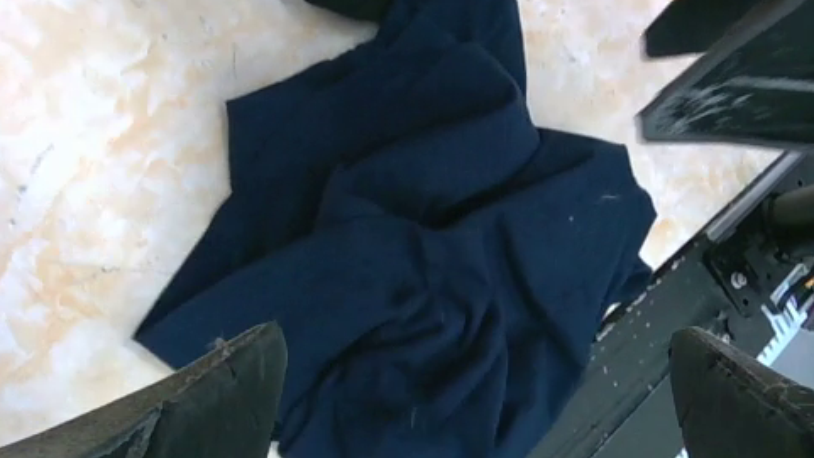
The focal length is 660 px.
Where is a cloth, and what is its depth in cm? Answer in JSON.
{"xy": [437, 249], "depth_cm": 35.5}
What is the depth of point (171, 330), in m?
0.35
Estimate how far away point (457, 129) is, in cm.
37.1
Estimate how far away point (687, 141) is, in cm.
23.4
